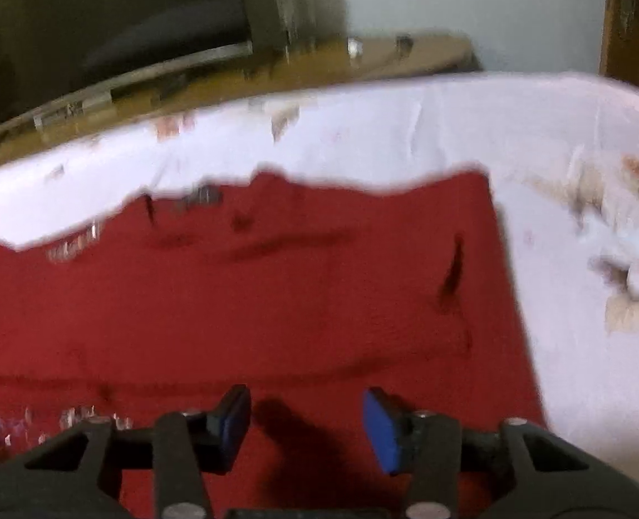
[request] Estimate the camera's range to the surface at (591,288). [millimetres] Format: JSON
[reply] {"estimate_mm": 205}
[request] which one closer to camera, the surface at (56,333) or the surface at (216,385)? Format: JSON
[reply] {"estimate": "surface at (216,385)"}
[request] Work out how far the surface at (195,349) is from the camera's viewpoint. [millimetres] Format: JSON
[reply] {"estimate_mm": 185}
[request] Judging from the image, how far is the surface at (56,333) from the surface at (369,494), in millimetres? Format: JSON
[reply] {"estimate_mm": 194}
[request] I'm wondering how far the surface at (591,288) is from the surface at (195,349). [millimetres] Format: JSON
[reply] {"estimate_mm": 222}
[request] From the camera, how far is the surface at (369,494), in millimetres? Format: JSON
[reply] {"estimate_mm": 137}
